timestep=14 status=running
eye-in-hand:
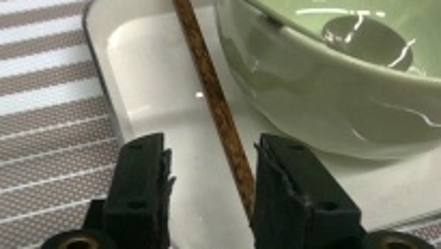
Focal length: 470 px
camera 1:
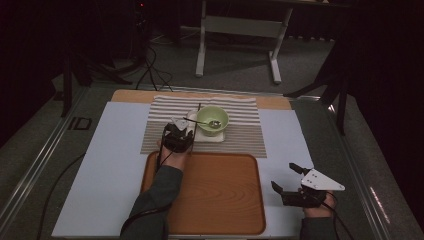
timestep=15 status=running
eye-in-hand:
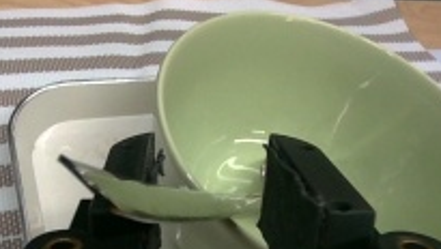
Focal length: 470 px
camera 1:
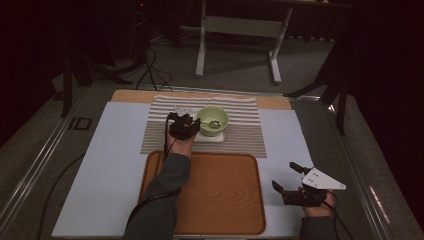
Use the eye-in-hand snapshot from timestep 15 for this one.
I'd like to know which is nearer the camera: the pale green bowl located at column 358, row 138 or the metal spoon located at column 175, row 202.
metal spoon
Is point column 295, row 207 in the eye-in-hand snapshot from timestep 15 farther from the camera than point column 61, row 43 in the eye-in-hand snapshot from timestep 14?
No
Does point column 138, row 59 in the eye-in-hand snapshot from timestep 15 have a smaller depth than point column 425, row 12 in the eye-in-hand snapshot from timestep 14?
No
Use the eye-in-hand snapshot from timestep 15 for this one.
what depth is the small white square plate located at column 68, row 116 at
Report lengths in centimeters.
20.6
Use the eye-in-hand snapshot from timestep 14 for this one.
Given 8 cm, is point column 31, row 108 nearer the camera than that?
No
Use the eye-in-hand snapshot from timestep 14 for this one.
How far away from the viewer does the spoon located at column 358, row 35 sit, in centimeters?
20.6
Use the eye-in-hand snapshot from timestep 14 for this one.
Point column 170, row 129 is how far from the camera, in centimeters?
18.6
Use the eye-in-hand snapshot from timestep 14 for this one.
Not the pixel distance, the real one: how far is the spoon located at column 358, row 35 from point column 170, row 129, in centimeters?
8.9
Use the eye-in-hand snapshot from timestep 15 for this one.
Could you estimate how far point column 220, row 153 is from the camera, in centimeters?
20.3
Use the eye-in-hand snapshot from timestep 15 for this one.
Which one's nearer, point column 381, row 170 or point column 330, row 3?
point column 381, row 170
